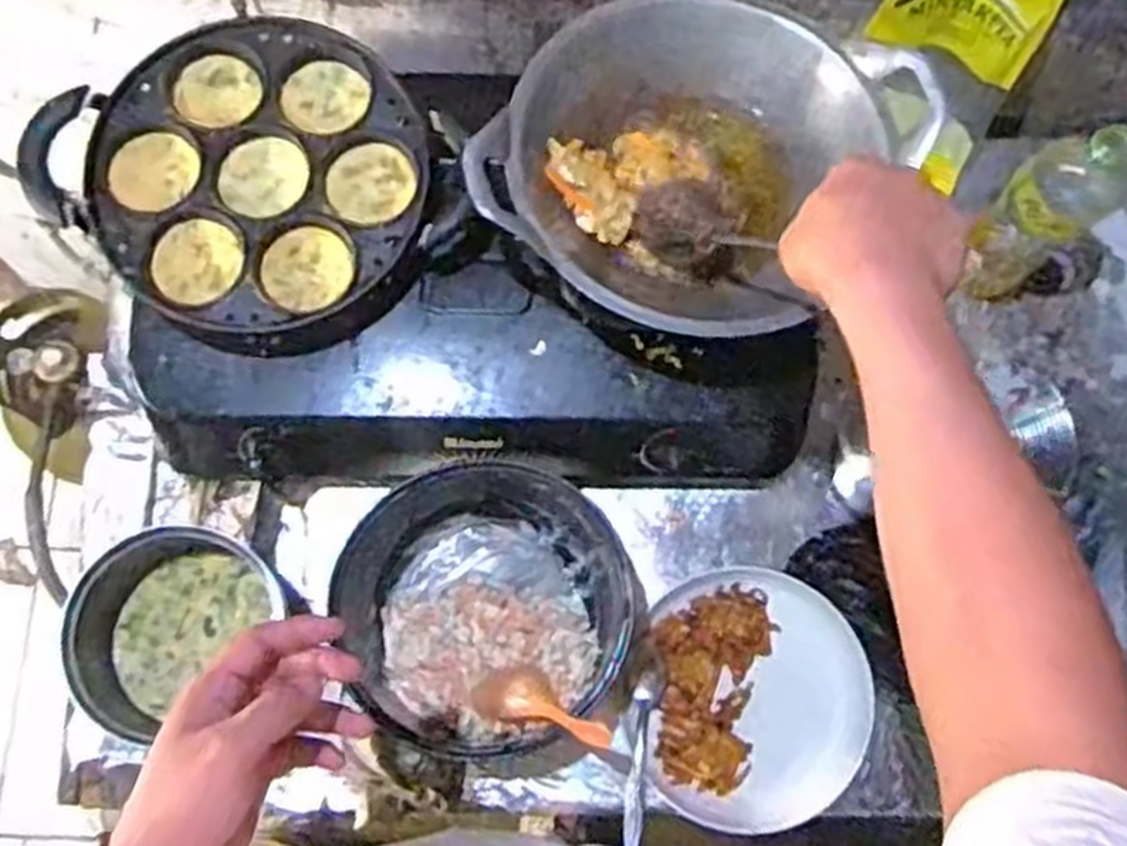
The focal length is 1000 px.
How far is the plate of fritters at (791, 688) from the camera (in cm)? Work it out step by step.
Opposite edges: (758, 566), (758, 835)
Actual span ≈ 24.0 cm
Span in pixels = 835 - 566 = 269 px
Depth = focal length × actual span / span in pixels = 1000 × 24.0 / 269 = 89.2 cm
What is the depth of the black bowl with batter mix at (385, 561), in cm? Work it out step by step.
Opposite edges: (327, 606), (645, 606)
Actual span ≈ 27.6 cm
Span in pixels = 645 - 327 = 318 px
Depth = focal length × actual span / span in pixels = 1000 × 27.6 / 318 = 86.8 cm
